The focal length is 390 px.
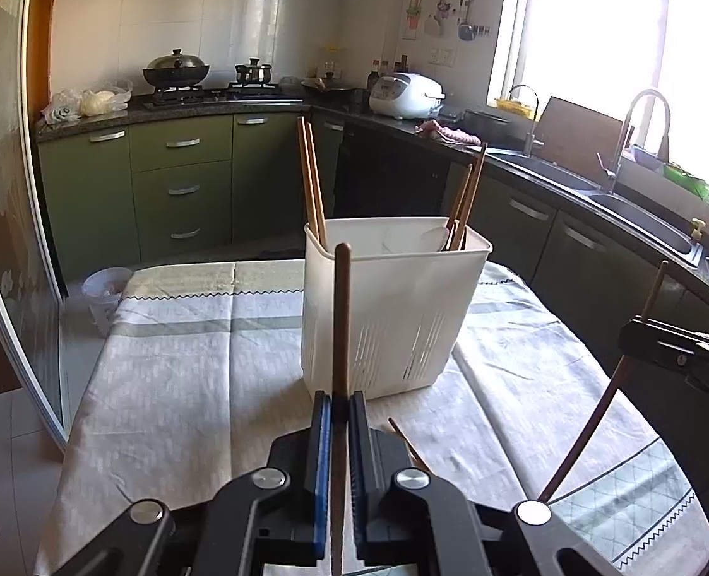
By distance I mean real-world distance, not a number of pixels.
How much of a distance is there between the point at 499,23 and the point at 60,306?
2.321 m

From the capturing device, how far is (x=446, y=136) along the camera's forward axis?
120.5 centimetres

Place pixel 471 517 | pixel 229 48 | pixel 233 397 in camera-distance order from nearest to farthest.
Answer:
pixel 471 517 < pixel 233 397 < pixel 229 48

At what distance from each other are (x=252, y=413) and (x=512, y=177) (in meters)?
0.963

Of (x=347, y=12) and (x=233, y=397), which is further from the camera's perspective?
(x=347, y=12)

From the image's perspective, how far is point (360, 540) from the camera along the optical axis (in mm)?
66

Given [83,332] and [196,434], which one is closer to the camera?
[196,434]

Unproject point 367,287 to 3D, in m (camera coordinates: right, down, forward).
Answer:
(0.009, 0.000, 0.267)

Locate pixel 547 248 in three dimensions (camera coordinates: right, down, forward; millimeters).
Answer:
(524, -111, 961)

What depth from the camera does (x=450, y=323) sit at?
0.329 meters

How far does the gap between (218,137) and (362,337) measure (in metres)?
1.556

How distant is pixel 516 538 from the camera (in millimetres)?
60

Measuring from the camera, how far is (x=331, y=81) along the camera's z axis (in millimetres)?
1868

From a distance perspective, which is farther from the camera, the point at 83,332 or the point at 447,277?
the point at 83,332

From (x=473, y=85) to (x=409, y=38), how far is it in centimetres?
50.9

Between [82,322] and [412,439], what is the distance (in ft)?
5.140

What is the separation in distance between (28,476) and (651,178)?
7.516ft

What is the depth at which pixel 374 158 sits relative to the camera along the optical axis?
145.8 centimetres

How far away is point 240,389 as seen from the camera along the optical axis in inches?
13.39

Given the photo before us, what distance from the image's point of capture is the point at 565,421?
0.354 metres

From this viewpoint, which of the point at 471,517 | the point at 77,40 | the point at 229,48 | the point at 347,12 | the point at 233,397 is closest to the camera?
the point at 471,517

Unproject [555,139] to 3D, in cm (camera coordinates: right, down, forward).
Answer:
(78.9, -58.6, 129.8)

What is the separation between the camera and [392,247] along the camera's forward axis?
0.326 metres
